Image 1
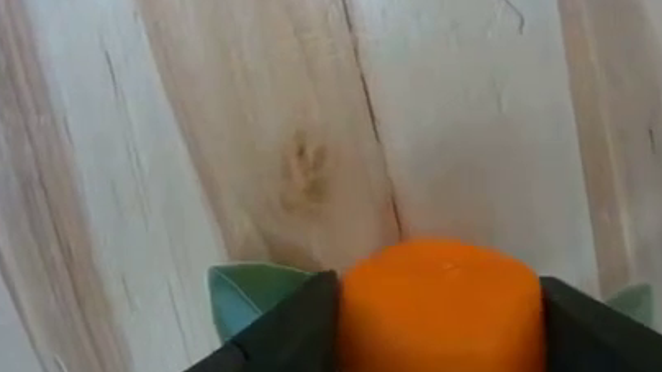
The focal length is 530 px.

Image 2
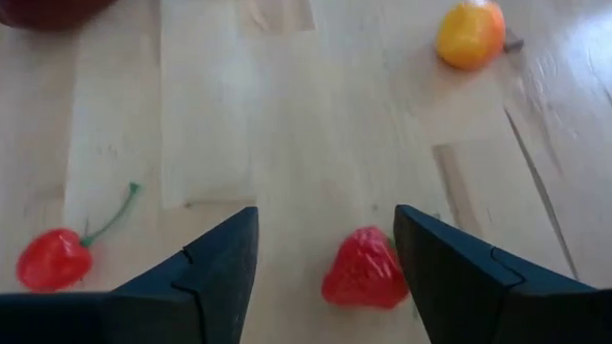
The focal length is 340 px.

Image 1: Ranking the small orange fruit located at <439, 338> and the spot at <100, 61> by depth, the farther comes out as the spot at <100, 61>.
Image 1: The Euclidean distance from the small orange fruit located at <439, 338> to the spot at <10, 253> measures 8.9 cm.
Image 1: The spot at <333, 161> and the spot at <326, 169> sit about 0.2 cm from each other.
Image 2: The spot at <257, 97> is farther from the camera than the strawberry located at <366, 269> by 5.0 cm.
